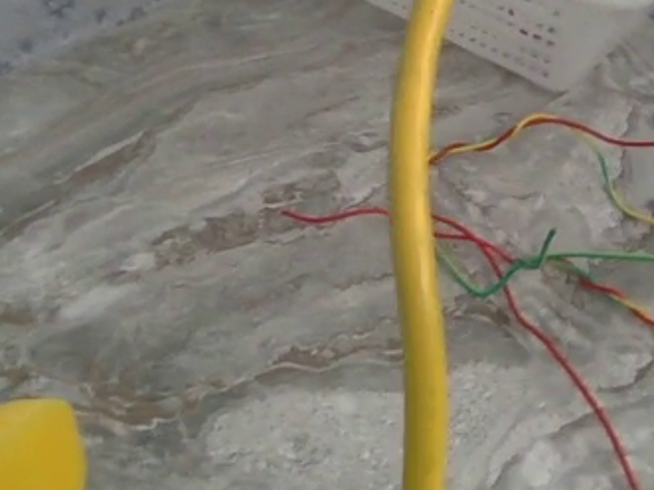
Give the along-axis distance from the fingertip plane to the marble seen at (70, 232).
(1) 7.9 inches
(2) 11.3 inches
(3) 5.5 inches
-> 2
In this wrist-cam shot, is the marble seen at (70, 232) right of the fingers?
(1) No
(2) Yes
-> 1
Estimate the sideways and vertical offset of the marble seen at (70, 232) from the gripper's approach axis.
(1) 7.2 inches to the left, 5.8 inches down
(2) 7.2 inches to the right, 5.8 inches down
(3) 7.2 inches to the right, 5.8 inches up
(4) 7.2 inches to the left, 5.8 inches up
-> 1
